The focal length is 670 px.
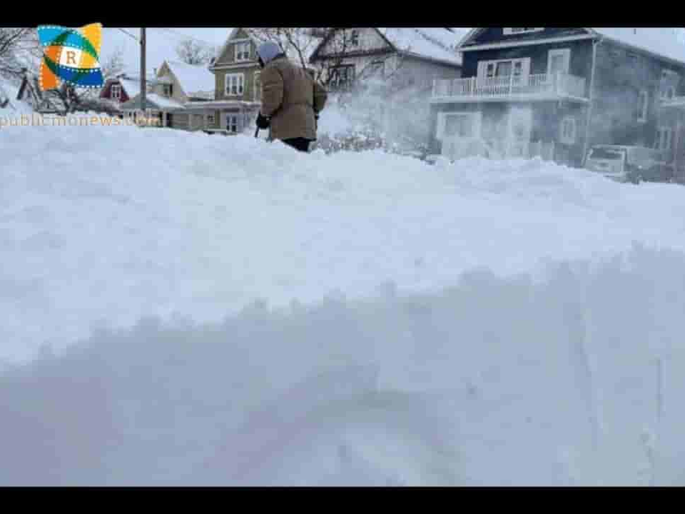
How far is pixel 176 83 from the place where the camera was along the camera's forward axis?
42506 millimetres

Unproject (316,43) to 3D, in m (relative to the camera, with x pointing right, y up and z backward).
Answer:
(-1.16, 9.66, -30.61)

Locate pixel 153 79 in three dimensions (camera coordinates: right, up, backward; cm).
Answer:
(-1201, 1128, -4378)

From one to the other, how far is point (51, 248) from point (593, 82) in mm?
23260

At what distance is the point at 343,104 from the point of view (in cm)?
2762

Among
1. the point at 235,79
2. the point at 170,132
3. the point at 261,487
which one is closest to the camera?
the point at 261,487

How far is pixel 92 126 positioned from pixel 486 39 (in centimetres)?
2363

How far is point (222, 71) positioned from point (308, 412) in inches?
1534

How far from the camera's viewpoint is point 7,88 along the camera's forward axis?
30.1 meters

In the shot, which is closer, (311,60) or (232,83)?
(311,60)

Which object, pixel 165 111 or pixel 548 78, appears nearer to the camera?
pixel 548 78

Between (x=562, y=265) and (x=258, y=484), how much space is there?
151cm

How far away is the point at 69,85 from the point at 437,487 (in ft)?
128

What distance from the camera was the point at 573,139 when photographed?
22.8 meters

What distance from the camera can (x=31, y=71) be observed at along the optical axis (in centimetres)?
2696

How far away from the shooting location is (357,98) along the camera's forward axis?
28629 millimetres

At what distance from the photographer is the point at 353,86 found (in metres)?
29.4

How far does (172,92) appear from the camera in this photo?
141 ft

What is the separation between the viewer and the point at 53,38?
1572 centimetres

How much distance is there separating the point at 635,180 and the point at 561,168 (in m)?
13.3

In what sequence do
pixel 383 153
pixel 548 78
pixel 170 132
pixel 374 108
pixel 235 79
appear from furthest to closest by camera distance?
pixel 235 79
pixel 374 108
pixel 548 78
pixel 383 153
pixel 170 132

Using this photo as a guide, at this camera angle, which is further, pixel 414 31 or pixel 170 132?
pixel 414 31

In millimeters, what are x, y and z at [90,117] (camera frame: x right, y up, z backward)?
(-1990, 1104, -5477)
